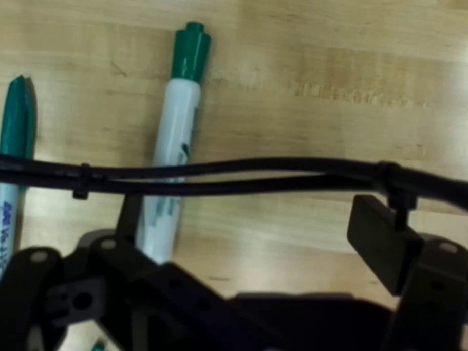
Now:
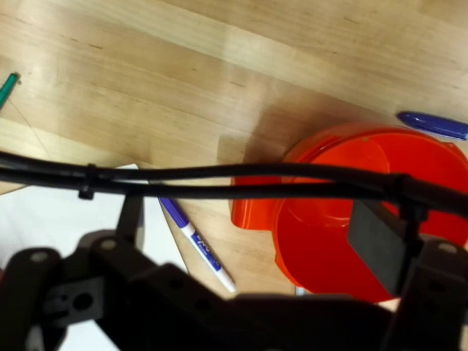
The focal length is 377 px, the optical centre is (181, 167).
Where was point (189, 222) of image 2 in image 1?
out of view
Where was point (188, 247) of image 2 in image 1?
out of view
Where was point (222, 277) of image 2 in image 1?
out of view
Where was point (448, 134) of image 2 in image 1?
out of view
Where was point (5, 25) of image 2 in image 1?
hidden
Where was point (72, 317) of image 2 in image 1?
on the gripper
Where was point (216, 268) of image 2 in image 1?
out of view
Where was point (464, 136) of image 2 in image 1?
out of view
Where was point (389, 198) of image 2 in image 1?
on the gripper
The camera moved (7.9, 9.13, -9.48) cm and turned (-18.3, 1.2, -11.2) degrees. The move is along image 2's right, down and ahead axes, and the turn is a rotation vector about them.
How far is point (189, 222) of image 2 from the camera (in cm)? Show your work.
In image 1: out of view, so can't triangulate
Estimated depth ≈ 36.2 cm
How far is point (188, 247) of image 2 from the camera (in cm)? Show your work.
In image 1: out of view, so can't triangulate
Estimated depth ≈ 37.2 cm
